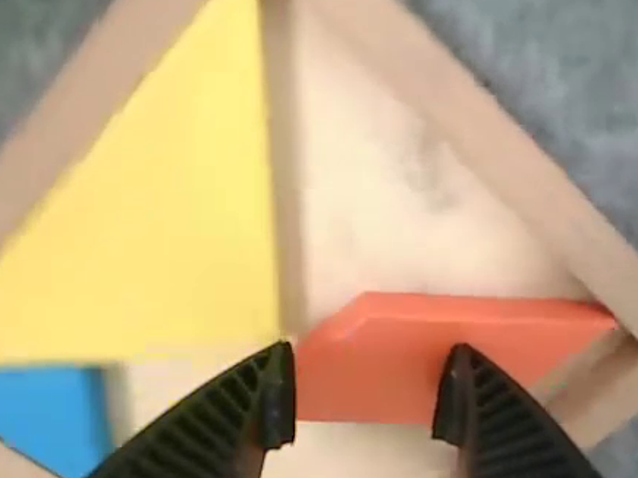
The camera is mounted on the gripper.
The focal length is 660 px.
Query: What depth would a depth sensor at the camera report for the square wooden tray at (524, 185)? [millimeters] Just the number.
Result: 108
Query: What depth would a depth sensor at the camera report for the orange wooden parallelogram at (509, 333)? [millimeters] Just the number.
Result: 118
Query: Checking: how far is the spot at (357, 333) from my camera right now? [millimeters] Just the number.
Result: 119
